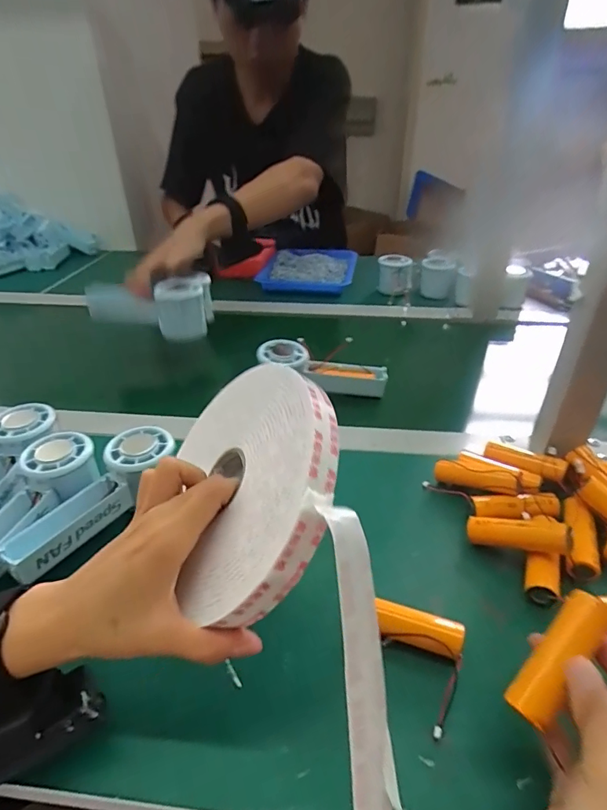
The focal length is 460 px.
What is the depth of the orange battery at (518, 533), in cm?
35.3
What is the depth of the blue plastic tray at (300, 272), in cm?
92.1
